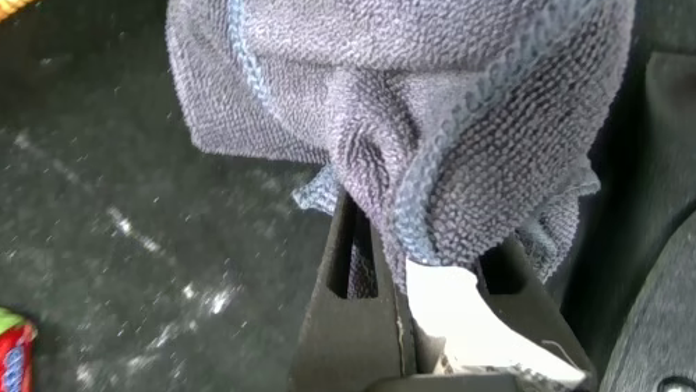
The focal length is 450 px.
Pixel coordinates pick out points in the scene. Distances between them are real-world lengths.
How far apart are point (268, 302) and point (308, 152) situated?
0.054 metres

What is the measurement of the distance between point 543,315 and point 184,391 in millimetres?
122

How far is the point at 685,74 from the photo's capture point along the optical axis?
116 mm

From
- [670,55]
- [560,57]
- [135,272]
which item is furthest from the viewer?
[135,272]

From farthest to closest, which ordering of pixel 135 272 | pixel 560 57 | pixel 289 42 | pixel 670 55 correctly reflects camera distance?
1. pixel 135 272
2. pixel 670 55
3. pixel 289 42
4. pixel 560 57

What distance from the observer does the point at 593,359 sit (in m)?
0.123

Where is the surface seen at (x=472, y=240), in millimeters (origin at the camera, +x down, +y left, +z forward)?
(7, -21, 75)

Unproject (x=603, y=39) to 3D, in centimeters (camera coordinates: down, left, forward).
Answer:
(-2.2, -3.7, 6.1)

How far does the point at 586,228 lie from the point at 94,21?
0.498 feet

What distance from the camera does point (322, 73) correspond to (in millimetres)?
84

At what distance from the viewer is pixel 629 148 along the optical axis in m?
0.119

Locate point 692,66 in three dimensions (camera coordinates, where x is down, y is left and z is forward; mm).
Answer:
(-36, -95, 117)

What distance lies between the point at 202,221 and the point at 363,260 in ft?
0.203

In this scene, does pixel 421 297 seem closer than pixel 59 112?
Yes

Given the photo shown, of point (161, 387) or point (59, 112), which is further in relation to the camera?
point (161, 387)

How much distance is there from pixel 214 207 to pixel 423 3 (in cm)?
9.1

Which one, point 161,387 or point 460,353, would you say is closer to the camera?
point 460,353

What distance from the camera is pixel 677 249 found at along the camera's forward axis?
0.108m

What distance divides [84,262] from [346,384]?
108 mm

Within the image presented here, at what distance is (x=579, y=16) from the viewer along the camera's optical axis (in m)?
0.059

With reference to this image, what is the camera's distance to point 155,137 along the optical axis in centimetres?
13.0

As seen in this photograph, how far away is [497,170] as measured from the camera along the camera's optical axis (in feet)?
0.228

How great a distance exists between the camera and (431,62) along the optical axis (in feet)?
0.224
